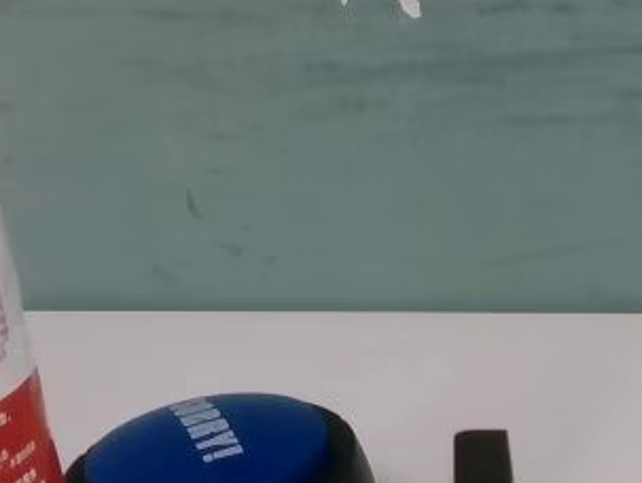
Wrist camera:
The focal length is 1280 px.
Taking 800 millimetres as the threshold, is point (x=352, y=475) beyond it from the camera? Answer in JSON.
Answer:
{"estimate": false}
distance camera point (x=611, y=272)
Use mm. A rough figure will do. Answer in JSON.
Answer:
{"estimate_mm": 493}
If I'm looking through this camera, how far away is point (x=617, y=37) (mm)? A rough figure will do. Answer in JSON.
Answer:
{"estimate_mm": 463}
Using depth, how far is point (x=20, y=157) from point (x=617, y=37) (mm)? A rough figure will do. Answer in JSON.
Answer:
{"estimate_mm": 264}
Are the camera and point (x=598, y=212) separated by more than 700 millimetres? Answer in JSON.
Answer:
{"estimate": false}
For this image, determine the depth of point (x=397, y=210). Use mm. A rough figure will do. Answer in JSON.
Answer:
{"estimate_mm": 517}
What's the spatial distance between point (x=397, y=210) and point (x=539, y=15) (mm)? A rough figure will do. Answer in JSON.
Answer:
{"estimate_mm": 98}
